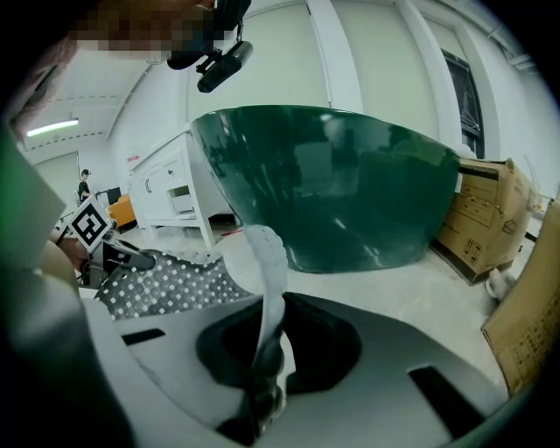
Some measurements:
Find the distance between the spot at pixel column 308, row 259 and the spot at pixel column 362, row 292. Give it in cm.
24.8 cm
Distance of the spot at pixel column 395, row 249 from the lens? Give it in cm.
41.6 cm
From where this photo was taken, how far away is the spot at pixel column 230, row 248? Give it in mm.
813 mm
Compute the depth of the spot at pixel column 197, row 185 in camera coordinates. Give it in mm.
726 mm
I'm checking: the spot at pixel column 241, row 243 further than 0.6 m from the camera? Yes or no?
Yes
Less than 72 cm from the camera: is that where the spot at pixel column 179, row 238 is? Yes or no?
No
